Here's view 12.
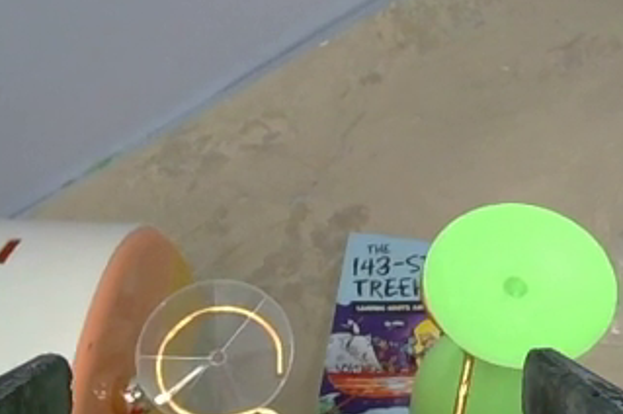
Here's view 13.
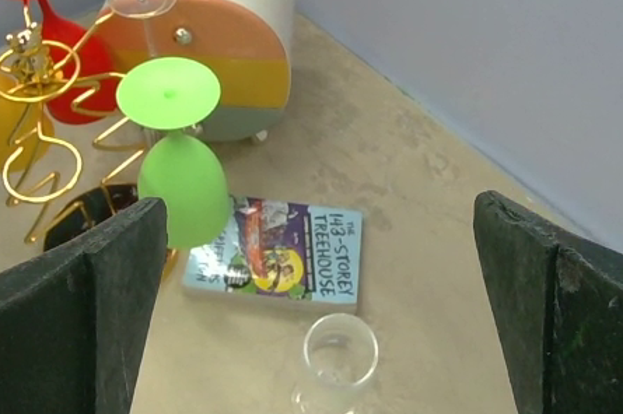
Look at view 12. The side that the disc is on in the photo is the right.
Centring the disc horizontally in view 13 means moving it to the right.
